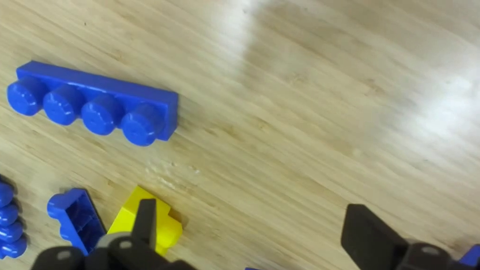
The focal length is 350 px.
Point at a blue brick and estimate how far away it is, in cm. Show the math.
Location: (71, 209)
Edge pixels: (59, 231), (95, 210)
Size in pixels = sqrt((95 - 59)^2 + (231 - 210)^2) = 42 px
Real size ≈ 4.4 cm
Distance = focal length * real size / size in pixels = 350 * 4.4 / 42 = 36.7 cm
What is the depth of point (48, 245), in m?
0.46
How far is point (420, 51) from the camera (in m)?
0.19
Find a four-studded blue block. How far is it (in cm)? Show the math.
Location: (113, 103)
Edge pixels: (9, 85), (176, 123)
Size in pixels = sqrt((176 - 9)^2 + (123 - 85)^2) = 171 px
Real size ≈ 12.8 cm
Distance = focal length * real size / size in pixels = 350 * 12.8 / 171 = 26.2 cm
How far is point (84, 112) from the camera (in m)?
0.25
